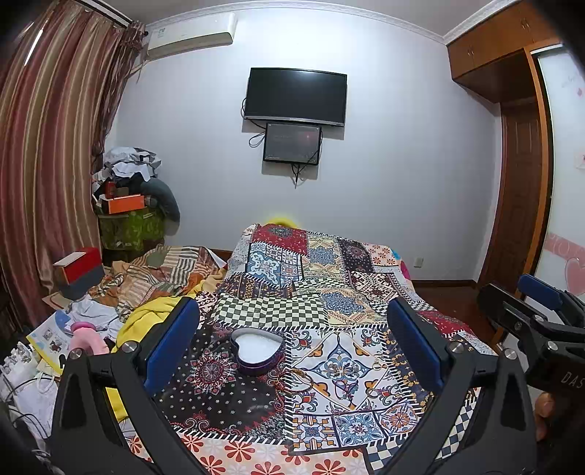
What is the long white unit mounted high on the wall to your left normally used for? Cooling or heating the room's air
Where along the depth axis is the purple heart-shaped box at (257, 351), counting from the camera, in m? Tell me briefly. Depth: 0.36 m.
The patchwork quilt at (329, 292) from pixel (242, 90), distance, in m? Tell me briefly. Estimated: 1.60 m.
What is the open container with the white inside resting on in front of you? The patchwork quilt
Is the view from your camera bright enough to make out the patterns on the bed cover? Yes, the room is brightly lit and the patterns are clear.
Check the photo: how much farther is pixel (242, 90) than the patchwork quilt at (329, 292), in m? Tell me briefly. It's 0.82 m farther away.
